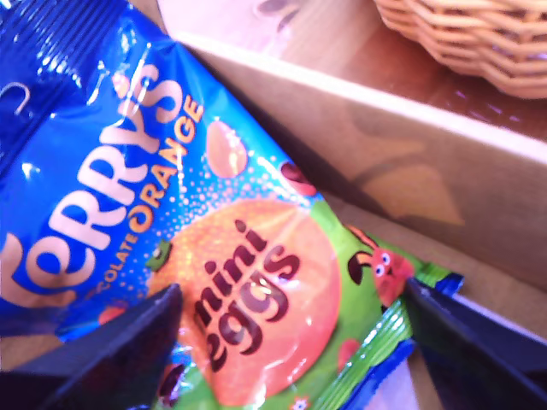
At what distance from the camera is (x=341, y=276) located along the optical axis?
0.381ft

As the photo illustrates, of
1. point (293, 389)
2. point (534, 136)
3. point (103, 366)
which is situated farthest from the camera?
point (534, 136)

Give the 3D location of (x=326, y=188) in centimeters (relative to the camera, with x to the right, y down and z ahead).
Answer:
(2.0, -0.9, 16.4)

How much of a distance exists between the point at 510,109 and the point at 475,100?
1.4 cm

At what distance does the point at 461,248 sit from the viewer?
0.14m

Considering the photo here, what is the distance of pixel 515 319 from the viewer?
12.8 cm

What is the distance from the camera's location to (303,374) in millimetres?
112

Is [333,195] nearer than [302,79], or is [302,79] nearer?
[302,79]

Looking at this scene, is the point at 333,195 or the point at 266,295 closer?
the point at 266,295

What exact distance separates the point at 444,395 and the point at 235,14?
0.681 ft

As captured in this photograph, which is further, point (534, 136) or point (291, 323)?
point (534, 136)

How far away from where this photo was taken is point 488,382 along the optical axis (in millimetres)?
89

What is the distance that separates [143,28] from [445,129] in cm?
9.6

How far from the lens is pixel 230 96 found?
129 millimetres

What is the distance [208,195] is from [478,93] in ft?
0.41

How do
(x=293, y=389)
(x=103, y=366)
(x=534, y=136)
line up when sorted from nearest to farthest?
(x=103, y=366) < (x=293, y=389) < (x=534, y=136)

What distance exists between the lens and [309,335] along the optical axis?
0.11 meters

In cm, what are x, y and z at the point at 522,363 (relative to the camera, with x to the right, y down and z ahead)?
(5.0, 3.2, 7.9)

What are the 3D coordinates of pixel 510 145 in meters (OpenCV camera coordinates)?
(0.051, -0.014, 0.086)

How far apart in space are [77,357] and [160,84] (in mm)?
84

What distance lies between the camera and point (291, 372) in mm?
112

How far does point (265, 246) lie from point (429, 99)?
0.343 ft

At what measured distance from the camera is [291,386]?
4.41 inches
